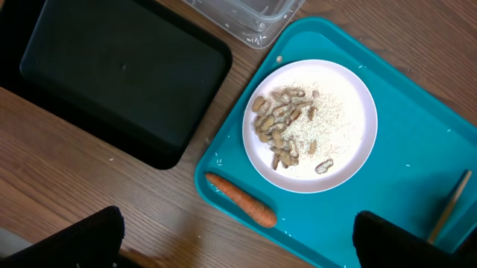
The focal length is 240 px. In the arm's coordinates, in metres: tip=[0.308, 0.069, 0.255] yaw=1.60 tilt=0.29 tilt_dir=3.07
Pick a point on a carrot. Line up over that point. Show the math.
Carrot: pixel (257, 211)
Where the gripper would land: (233, 128)
Error right in the picture ≈ 0.036 m
Error up in the picture ≈ -0.117 m
Picture right, in the arm's axes = (cos(yaw), sin(yaw)) = (cos(1.60), sin(1.60)) = (-0.029, 1.000)
Picture up, in the arm's axes = (-sin(yaw), cos(yaw)) = (-1.000, -0.029)
Move = error right × picture right + error up × picture up = 0.036 × (-0.029, 1.000) + (-0.117) × (-1.000, -0.029) = (0.116, 0.039) m
Goal = tip + move = (0.308, 0.069) + (0.116, 0.039) = (0.424, 0.108) m
Length of the move = √(0.116² + 0.039²) = 0.122 m
Lined up before the move (within 0.02 m)? 0.122 ≥ 0.02, so no
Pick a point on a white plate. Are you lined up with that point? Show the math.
White plate: pixel (323, 71)
Where the gripper would land: (233, 128)
Error right in the picture ≈ 0.123 m
Error up in the picture ≈ 0.081 m
Picture right, in the arm's axes = (cos(yaw), sin(yaw)) = (cos(1.60), sin(1.60)) = (-0.029, 1.000)
Picture up, in the arm's axes = (-sin(yaw), cos(yaw)) = (-1.000, -0.029)
Move = error right × picture right + error up × picture up = 0.123 × (-0.029, 1.000) + 0.081 × (-1.000, -0.029) = (-0.085, 0.121) m
Goal = tip + move = (0.308, 0.069) + (-0.085, 0.121) = (0.223, 0.190) m
Length of the move = √((-0.085)² + 0.121²) = 0.148 m
Lined up (within 0.02 m)? 0.148 ≥ 0.02, so no
